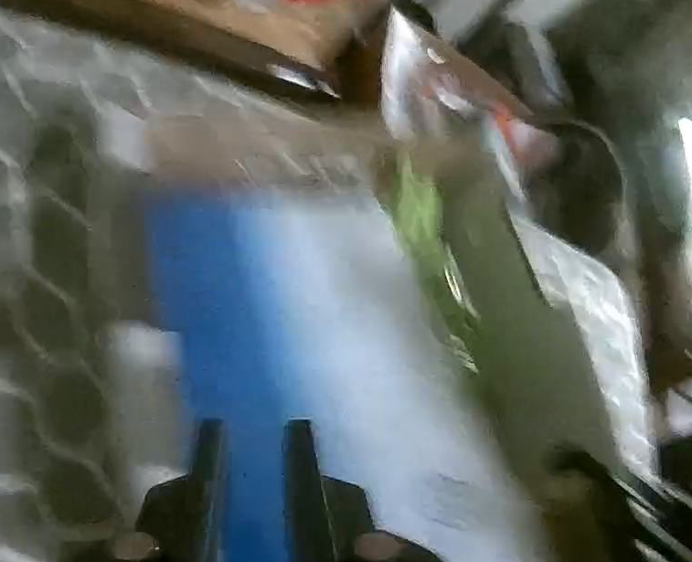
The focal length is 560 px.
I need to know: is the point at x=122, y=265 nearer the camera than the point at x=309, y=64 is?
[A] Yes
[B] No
[A]
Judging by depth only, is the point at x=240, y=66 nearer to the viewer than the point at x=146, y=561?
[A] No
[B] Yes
[A]
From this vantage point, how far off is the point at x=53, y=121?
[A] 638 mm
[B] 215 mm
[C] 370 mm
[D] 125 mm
[B]
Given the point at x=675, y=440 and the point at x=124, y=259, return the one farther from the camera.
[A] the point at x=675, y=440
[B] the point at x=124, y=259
[A]
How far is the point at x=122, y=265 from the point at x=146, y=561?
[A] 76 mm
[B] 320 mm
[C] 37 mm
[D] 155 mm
[D]
